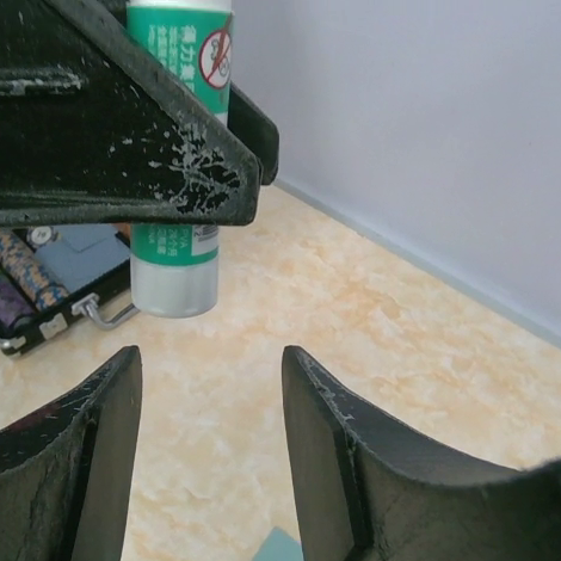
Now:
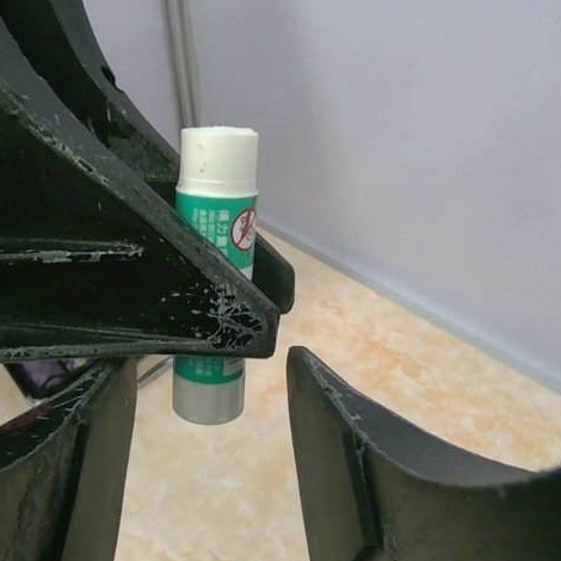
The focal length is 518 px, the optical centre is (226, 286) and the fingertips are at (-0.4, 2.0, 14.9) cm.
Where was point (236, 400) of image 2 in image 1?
[209, 291]
